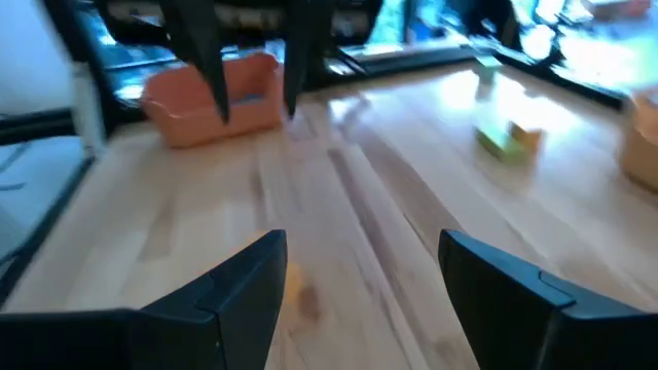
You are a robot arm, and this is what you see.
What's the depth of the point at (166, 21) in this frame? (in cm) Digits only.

19.3

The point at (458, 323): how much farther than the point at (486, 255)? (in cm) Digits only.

15.2

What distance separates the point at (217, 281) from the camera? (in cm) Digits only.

7.0

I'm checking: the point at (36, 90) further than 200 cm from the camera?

yes

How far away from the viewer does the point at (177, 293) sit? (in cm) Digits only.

6.5

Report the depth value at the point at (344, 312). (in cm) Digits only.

24.9

